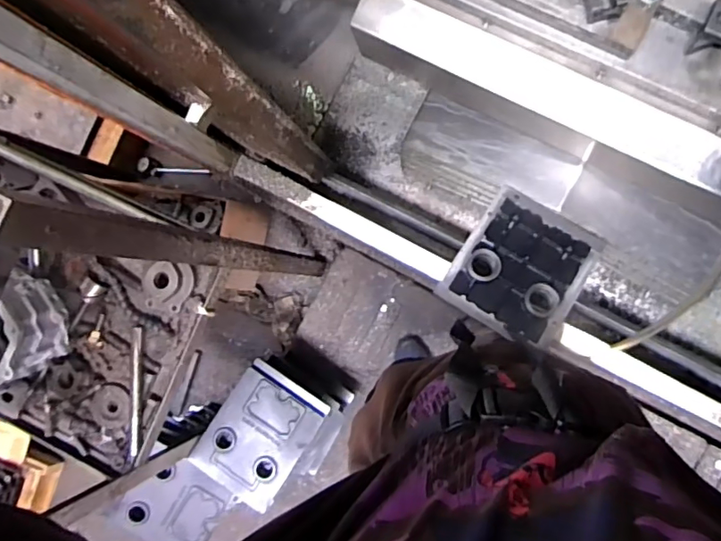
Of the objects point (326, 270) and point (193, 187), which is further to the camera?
point (193, 187)

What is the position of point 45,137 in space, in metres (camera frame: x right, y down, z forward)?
(-0.937, -0.397, 1.654)

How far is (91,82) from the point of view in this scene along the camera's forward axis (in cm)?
45.8

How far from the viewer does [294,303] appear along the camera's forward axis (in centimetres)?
157.1

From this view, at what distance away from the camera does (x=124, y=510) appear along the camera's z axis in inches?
47.86

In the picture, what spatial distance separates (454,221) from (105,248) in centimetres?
70.6

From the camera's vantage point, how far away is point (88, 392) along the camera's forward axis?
1055 millimetres

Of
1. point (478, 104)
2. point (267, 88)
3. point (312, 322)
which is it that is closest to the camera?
point (478, 104)

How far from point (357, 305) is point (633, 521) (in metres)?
1.189

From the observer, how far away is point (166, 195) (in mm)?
1523

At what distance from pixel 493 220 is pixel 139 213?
664mm

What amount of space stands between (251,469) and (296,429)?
136 millimetres

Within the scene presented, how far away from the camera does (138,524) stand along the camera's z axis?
48.41 inches

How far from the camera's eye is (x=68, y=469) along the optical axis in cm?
167.1

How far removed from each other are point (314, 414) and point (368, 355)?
0.278m

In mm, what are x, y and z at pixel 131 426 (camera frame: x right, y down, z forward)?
(-431, 294, 1049)

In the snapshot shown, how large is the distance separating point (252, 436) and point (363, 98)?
0.793 meters

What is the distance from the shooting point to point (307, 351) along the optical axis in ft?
4.728

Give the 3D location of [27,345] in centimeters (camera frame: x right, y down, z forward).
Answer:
(-56.6, 12.8, 95.1)

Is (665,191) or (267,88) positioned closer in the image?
(665,191)

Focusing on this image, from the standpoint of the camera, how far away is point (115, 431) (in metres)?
1.060

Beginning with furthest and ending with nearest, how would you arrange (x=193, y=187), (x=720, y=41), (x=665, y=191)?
1. (x=193, y=187)
2. (x=665, y=191)
3. (x=720, y=41)

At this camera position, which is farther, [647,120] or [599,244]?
[599,244]
